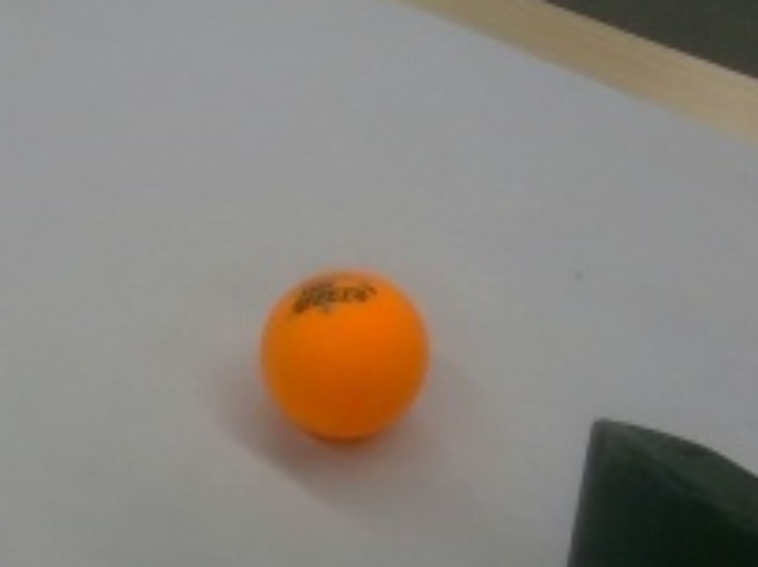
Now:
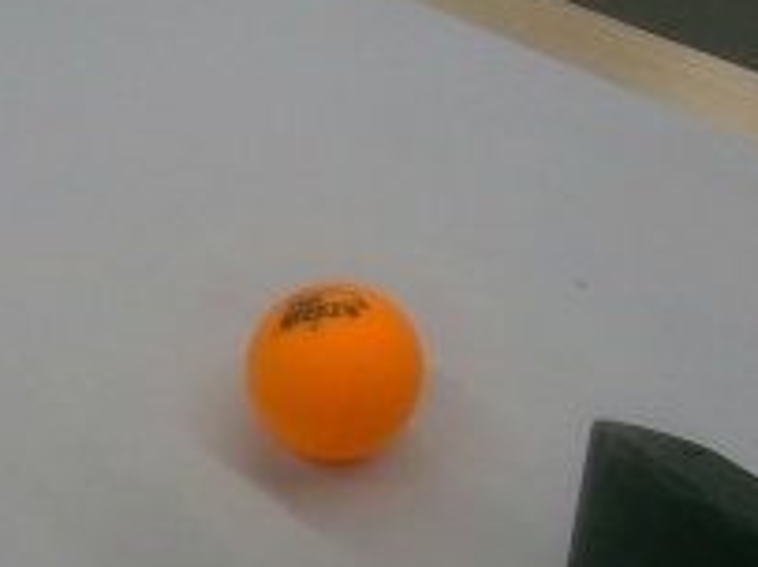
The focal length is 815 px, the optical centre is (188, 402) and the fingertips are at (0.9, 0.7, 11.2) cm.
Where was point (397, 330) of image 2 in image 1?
[404, 314]
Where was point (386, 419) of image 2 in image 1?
[393, 400]
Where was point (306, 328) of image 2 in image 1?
[318, 311]
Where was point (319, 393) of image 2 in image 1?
[330, 374]
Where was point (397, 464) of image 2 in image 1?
[403, 448]
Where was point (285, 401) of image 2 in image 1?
[298, 381]
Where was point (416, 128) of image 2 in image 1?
[419, 128]
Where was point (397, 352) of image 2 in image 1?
[404, 335]
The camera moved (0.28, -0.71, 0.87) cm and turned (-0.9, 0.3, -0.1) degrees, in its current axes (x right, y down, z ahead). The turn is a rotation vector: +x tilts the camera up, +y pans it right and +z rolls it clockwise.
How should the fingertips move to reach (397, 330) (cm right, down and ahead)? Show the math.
Same point in image 1: (404, 314)
Lens distortion: small
With the camera's turn undone = (404, 314) rotated by (0.9, -0.3, 0.1) degrees = (400, 302)
Shift in y = 302 - 330 = -28 px
Pixels from centre = 302 - 402 = -100 px
Depth = (focal length · move down - pixels from centre · move ahead) / shift = (815 · (-0.71) - (-100) · 0.87) / (-28) = (-578.65 - (-87)) / (-28) = -491.65 / (-28) = 17.6 cm
Right of the camera = (x - centre x) · depth / focal length = (397 - 188) · 17.6 / 815 = 4.5 cm
Down from the camera = (y - centre y) · depth / focal length = (330 - 402) · 17.6 / 815 = -1.6 cm
Offset = (right, down, depth) - fingertips = (4.5, -1.6, 17.6) - (0.9, 0.7, 11.2) = (3.6, -2.3, 6.4) cm
Is that point where the fingertips would close? no
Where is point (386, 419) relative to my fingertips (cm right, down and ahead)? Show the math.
Same point in image 1: (393, 400)
Lens distortion: small
With the camera's turn undone = (393, 400) rotated by (0.9, -0.3, 0.1) degrees = (389, 388)
Shift in y = 388 - 419 = -31 px
Pixels from centre = 388 - 402 = -14 px
Depth = (focal length · move down - pixels from centre · move ahead) / shift = (815 · (-0.71) - (-14) · 0.87) / (-31) = (-578.65 - (-12.18)) / (-31) = -566.47 / (-31) = 18.3 cm
Right of the camera = (x - centre x) · depth / focal length = (386 - 188) · 18.3 / 815 = 4.4 cm
Down from the camera = (y - centre y) · depth / focal length = (419 - 402) · 18.3 / 815 = 0.4 cm
Offset = (right, down, depth) - fingertips = (4.4, 0.4, 18.3) - (0.9, 0.7, 11.2) = (3.5, -0.3, 7.1) cm
Is that point where the fingertips would close? no
